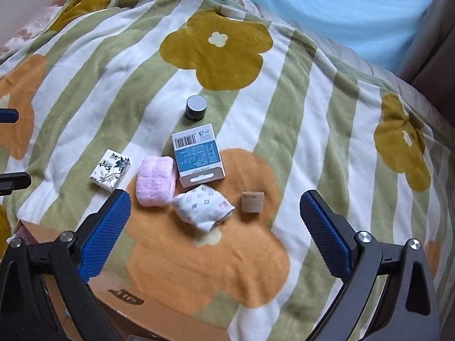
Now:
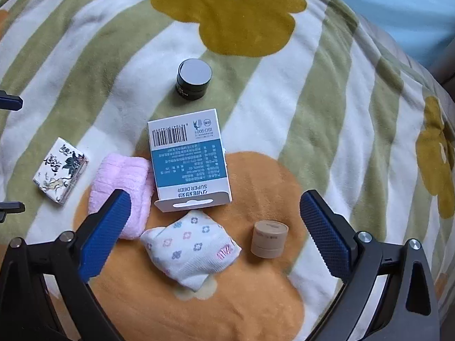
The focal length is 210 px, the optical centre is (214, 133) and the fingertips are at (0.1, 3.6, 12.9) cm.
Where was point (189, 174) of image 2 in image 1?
[199, 162]
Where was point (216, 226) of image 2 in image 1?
[217, 192]
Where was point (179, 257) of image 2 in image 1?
[196, 207]
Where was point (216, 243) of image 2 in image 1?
[218, 200]
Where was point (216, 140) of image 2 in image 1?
[213, 141]
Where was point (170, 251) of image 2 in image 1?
[190, 204]
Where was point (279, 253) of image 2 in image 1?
[261, 209]
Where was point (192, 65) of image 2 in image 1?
[194, 99]
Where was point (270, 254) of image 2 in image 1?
[254, 209]
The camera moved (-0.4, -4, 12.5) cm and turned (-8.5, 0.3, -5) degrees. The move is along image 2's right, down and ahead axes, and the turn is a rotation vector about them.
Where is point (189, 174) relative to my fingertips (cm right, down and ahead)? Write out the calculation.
Same point in image 1: (199, 162)
Lens distortion: small
With the camera's turn undone = (199, 162) rotated by (8.5, -0.3, 5) degrees = (197, 129)
Disparity in y = 129 − 174 = -45 px
Pixels from centre = 129 − 133 = -4 px
Depth = (focal length × move down − pixels from centre × move ahead) ÷ disparity = (210 × (-4) − (-4) × 12.5) ÷ (-45) = (-840 − (-50)) ÷ (-45) = -790 ÷ (-45) = 17.6 cm
Right of the camera = (x − centre x) × depth ÷ focal length = (189 − 214) × 17.6 ÷ 210 = -2.1 cm
Down from the camera = (y − centre y) × depth ÷ focal length = (174 − 133) × 17.6 ÷ 210 = 3.4 cm
From the fingertips = (right, down, depth) − fingertips = (-2.1, 3.4, 17.6) − (0.1, 3.6, 12.9) = (-2.2, -0.2, 4.7) cm
Between the fingers? no
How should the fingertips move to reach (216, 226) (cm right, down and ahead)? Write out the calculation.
Same point in image 1: (217, 192)
Lens distortion: too large to triangulate
Depth ≈ 16.5 cm
Right of the camera ≈ 0.2 cm
Down from the camera ≈ 7.8 cm
From the fingertips = (right, down, depth) − fingertips = (0.2, 7.8, 16.5) − (0.1, 3.6, 12.9) = (0.1, 4.2, 3.6) cm
Between the fingers? no
